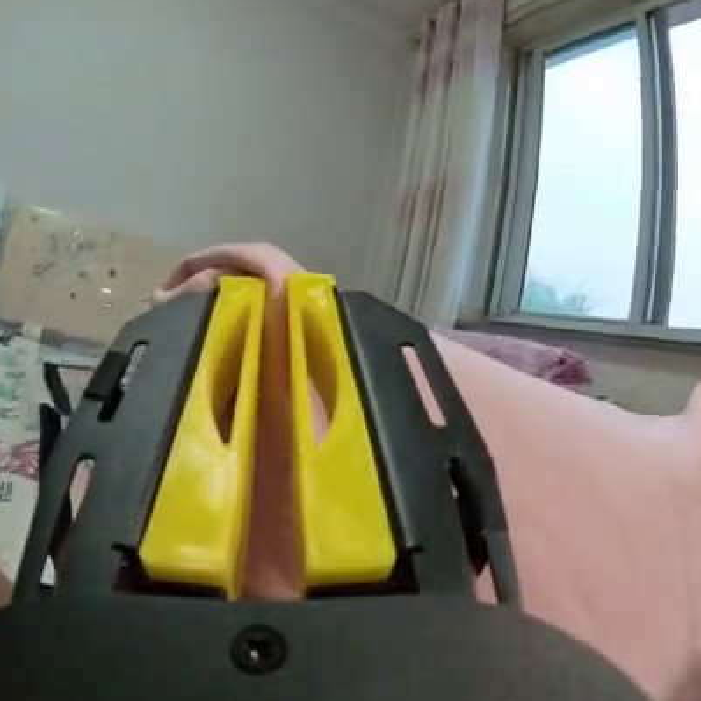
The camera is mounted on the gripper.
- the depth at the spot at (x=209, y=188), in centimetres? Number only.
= 333.5
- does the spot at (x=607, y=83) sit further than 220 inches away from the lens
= no
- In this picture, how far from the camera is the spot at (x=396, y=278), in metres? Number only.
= 3.685
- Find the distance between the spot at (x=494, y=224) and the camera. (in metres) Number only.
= 3.550
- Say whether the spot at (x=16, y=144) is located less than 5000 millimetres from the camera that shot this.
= yes
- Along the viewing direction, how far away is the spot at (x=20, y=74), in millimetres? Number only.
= 2468
